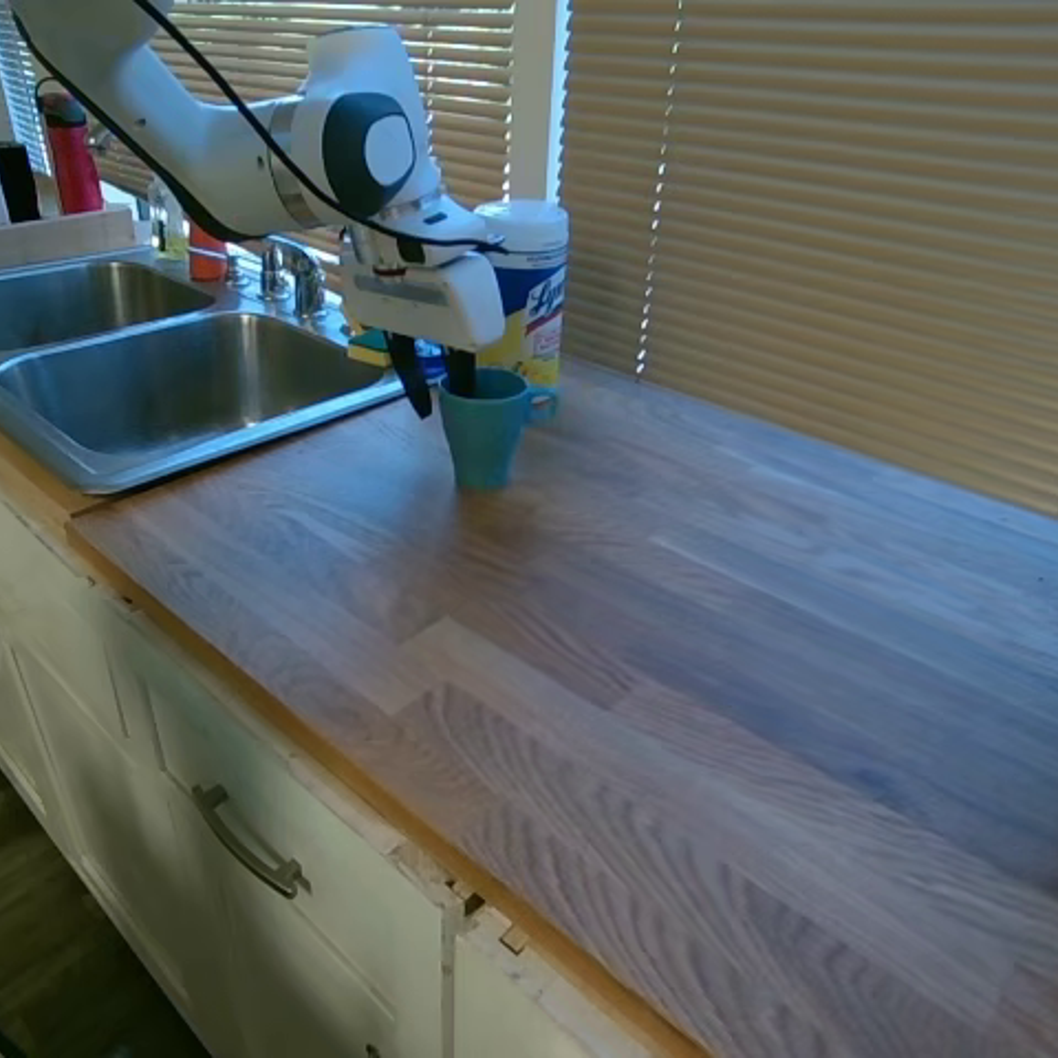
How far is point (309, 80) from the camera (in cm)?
63.0
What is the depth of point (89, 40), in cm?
47.2
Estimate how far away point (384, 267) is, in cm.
75.4
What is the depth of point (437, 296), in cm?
74.1
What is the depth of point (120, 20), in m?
0.46
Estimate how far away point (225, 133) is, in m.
0.64
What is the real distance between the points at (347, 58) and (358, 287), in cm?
22.6
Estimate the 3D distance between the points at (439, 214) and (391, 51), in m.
0.12
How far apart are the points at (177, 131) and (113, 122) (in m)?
0.05
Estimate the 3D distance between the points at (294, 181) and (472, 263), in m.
0.16
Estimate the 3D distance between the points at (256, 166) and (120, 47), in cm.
15.4
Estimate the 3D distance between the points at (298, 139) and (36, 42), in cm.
16.8
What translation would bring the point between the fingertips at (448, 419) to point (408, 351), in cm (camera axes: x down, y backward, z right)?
-6.4, 1.6, -3.8
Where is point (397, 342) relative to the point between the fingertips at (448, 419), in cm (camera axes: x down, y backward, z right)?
-7.2, 2.1, -4.9
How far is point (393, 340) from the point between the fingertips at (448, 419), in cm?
9.3
